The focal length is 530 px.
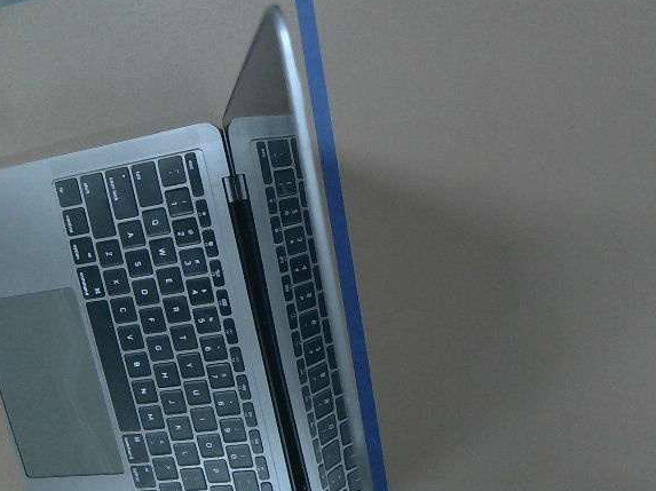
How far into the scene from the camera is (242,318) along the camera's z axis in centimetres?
33.9

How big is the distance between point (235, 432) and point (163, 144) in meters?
0.191

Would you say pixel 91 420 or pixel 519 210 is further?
pixel 91 420

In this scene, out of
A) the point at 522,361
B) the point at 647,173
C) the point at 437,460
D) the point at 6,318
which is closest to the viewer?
the point at 647,173

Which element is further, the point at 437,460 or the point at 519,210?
the point at 437,460

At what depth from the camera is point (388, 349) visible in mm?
330

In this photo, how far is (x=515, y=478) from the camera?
32.6 cm

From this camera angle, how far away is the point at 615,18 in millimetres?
269

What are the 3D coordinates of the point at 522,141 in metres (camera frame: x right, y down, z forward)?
(0.107, -0.057, 0.291)

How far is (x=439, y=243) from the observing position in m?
0.311

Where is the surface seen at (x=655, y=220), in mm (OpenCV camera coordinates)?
(176, -14, 282)

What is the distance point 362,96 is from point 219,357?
7.33 inches

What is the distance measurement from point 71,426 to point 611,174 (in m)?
0.382

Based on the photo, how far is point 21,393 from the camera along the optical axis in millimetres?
379

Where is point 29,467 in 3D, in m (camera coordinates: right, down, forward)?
(-0.218, 0.162, 0.389)

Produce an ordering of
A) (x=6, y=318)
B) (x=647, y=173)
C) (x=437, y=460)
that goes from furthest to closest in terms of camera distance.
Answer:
1. (x=6, y=318)
2. (x=437, y=460)
3. (x=647, y=173)

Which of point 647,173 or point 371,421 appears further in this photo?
point 371,421

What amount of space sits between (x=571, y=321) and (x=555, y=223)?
5.7cm

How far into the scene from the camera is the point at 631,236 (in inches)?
11.28

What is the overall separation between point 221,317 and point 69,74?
0.184m

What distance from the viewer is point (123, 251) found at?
1.124ft

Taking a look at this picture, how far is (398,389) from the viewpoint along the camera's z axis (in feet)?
1.093

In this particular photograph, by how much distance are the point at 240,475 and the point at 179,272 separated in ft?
0.473
